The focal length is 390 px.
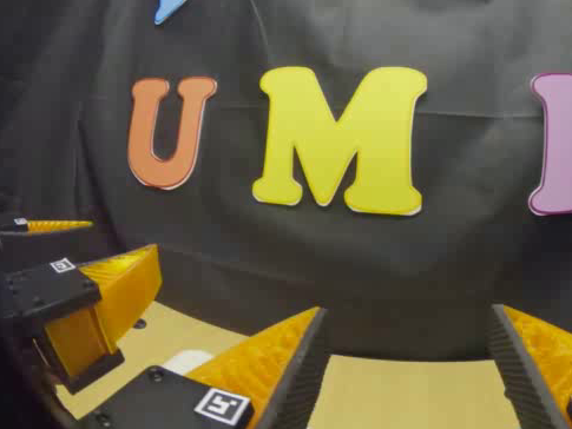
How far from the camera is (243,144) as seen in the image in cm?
86.9

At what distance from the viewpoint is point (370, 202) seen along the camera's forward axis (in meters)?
0.774

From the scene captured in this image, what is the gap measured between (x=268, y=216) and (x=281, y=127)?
219 mm

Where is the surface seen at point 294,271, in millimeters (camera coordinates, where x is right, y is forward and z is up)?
(15, 863, -143)

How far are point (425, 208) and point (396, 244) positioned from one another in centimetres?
10.4

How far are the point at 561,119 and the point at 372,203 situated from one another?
441mm

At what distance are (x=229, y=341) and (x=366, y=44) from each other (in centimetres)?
82.2

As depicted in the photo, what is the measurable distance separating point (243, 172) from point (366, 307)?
43.3cm

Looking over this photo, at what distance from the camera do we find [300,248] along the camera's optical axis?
0.844 meters

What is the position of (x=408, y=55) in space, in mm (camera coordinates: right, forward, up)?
(237, 701, 369)

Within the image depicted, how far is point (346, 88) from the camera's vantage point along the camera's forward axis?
762 millimetres

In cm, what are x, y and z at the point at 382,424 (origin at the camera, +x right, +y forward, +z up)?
(13.0, 56.0, -41.4)

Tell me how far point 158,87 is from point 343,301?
0.760m

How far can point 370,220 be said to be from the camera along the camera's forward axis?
0.780 meters

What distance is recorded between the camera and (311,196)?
0.823 m

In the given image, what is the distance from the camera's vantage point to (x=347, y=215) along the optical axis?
79.6 centimetres

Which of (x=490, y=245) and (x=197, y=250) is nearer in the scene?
(x=490, y=245)

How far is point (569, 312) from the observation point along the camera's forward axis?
663 millimetres

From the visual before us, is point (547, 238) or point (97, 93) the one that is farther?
point (97, 93)

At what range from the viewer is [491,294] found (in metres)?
0.721

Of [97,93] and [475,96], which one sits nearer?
[475,96]
